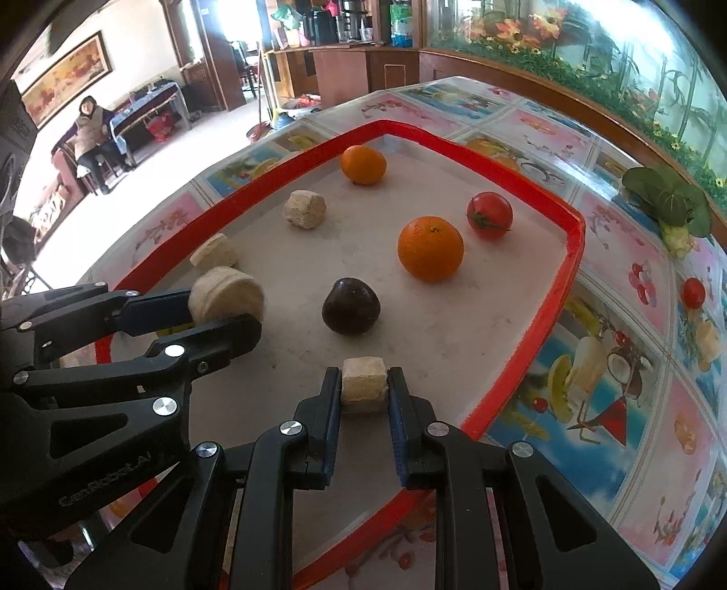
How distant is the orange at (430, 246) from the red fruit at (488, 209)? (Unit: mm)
53 mm

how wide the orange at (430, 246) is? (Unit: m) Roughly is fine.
0.04 m

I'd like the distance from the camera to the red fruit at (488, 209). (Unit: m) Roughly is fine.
0.15 m

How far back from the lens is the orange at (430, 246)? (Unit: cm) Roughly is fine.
14 cm

